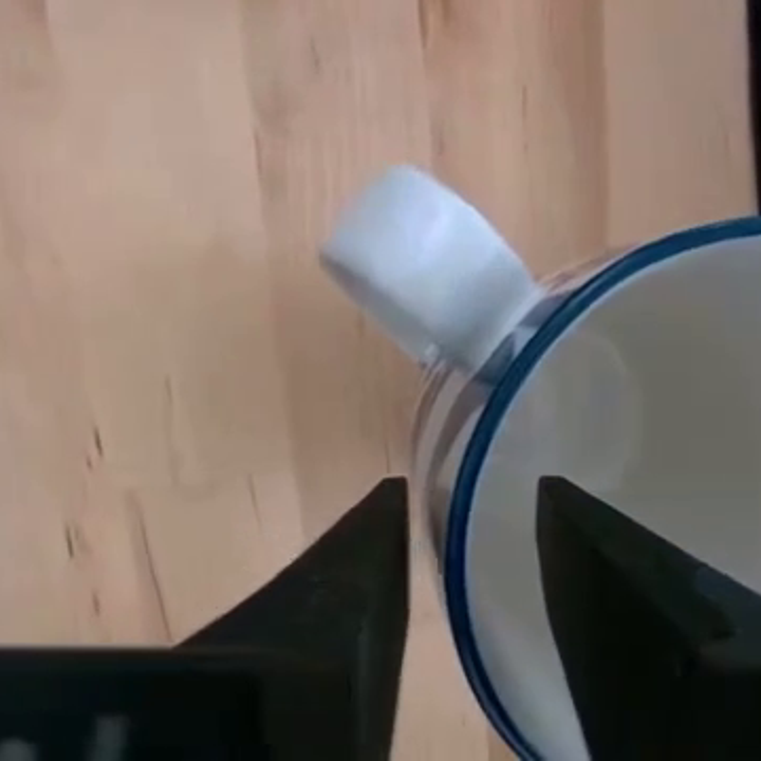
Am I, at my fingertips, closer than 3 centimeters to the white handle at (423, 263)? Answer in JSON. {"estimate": false}
